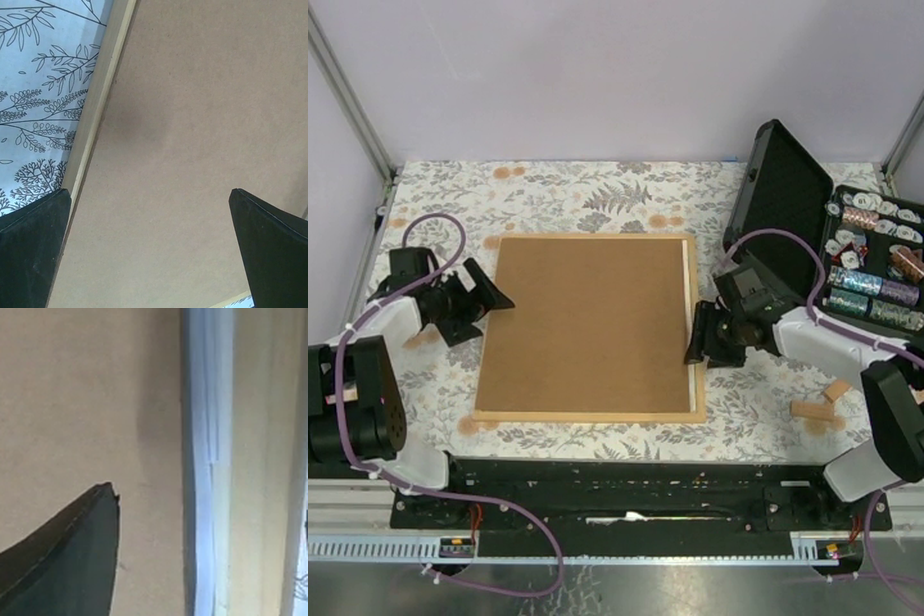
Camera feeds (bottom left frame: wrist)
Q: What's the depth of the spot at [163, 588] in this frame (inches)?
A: 7.8 in, roughly.
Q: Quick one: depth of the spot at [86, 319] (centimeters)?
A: Approximately 16.0 cm.
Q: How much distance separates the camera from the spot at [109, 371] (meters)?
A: Somewhere near 0.165 m.
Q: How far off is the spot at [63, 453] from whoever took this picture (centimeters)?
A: The camera is 18.7 cm from the spot at [63, 453].
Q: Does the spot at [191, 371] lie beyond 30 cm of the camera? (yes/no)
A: no
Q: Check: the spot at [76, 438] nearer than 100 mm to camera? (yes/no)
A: no
